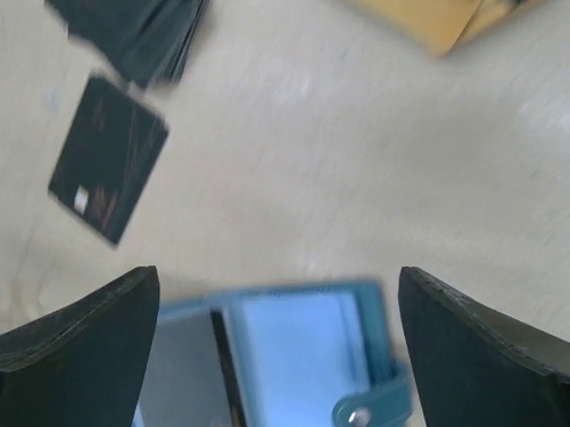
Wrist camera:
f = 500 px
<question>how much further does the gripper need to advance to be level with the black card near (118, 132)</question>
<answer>144 mm along the approach axis.</answer>
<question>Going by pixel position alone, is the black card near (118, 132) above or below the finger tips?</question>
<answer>In the photo, the black card near (118, 132) is above the finger tips.</answer>
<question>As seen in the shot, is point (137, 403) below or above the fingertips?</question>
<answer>In the shot, point (137, 403) is below the fingertips.</answer>
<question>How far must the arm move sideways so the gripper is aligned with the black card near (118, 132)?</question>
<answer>95 mm to the left.</answer>
